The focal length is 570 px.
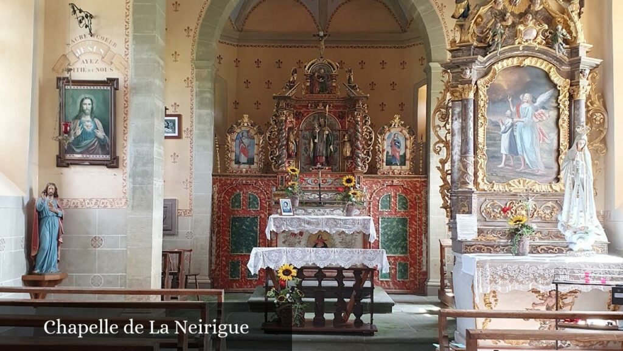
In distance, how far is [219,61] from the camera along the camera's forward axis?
568 inches

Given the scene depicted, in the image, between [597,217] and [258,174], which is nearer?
[597,217]

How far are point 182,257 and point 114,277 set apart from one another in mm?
2237

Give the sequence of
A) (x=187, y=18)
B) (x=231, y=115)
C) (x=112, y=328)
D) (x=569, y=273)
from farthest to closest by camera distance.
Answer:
(x=231, y=115), (x=187, y=18), (x=569, y=273), (x=112, y=328)

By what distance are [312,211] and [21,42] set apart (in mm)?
6427

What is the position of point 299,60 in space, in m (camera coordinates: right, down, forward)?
(-0.34, -3.15, 15.59)

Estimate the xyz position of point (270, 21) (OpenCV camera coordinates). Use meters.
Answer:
(-1.13, -4.24, 15.62)

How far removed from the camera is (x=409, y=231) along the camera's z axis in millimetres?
12414

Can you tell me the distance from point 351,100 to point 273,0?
16.0ft

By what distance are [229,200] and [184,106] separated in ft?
7.35

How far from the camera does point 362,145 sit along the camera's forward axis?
12.5 metres

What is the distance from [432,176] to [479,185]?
3762 mm

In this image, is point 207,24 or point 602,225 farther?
point 207,24

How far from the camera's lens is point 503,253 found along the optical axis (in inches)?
314

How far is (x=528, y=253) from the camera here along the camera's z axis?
25.8 feet

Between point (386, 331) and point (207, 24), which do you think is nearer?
point (386, 331)

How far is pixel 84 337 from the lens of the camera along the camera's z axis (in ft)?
16.6

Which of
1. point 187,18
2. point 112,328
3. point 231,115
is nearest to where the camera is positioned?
point 112,328

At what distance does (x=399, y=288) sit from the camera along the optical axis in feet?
40.7

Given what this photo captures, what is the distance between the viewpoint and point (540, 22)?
8.33 m

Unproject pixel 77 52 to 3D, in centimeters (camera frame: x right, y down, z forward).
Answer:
(-338, -178, 818)

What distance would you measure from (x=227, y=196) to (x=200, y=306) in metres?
7.23

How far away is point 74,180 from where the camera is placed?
810 cm
